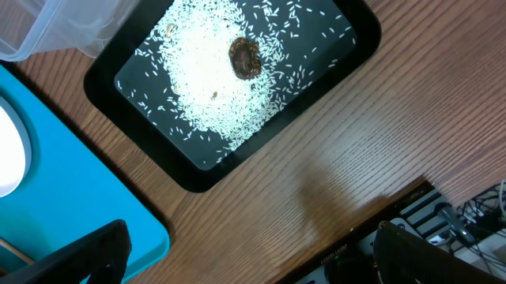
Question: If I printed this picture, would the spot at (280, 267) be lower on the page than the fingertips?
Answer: yes

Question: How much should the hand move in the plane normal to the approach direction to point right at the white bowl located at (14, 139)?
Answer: left 32.7 centimetres, then down 7.2 centimetres

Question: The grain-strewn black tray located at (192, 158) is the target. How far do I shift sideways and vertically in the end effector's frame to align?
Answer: left 7.9 centimetres, then down 9.3 centimetres

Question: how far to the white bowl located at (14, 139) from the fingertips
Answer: 41.4 centimetres

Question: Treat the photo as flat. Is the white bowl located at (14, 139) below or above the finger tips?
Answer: above

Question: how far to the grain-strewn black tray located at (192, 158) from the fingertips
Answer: 25.9 centimetres

